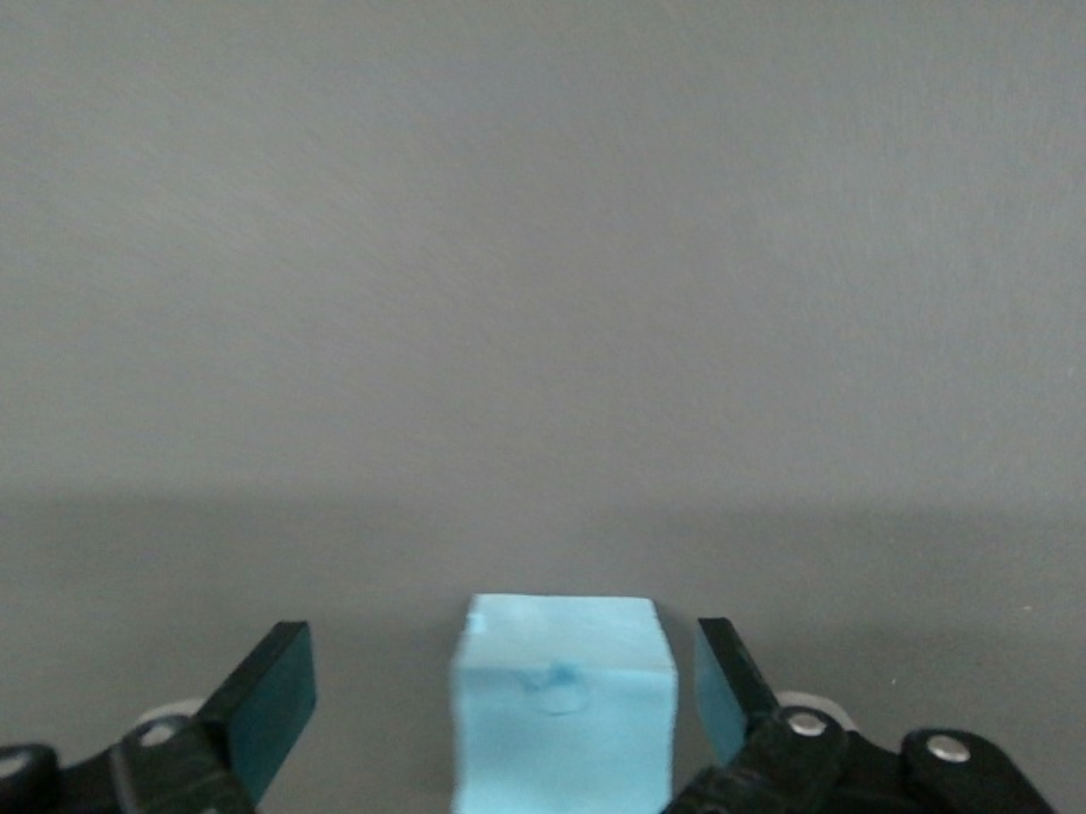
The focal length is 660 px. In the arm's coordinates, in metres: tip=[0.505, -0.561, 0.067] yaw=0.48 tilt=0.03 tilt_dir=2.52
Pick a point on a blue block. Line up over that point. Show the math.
Blue block: pixel (560, 699)
Going straight down, the gripper lands at: (523, 574)
Offset right in the image ≈ 0.013 m
Offset up in the image ≈ -0.020 m
Image right, in the arm's axes = (cos(yaw), sin(yaw)) = (cos(0.48), sin(0.48)) = (0.887, 0.462)
Image up, in the arm's axes = (-sin(yaw), cos(yaw)) = (-0.462, 0.887)
Move = offset right × image right + offset up × image up = 0.013 × (0.887, 0.462) + (-0.020) × (-0.462, 0.887) = (0.021, -0.012) m
Goal = tip + move = (0.505, -0.561) + (0.021, -0.012) = (0.526, -0.573) m
Length of the move = √(0.021² + (-0.012)²) = 0.024 m
Already lined up (within 0.02 m)? 0.024 ≥ 0.02, so no
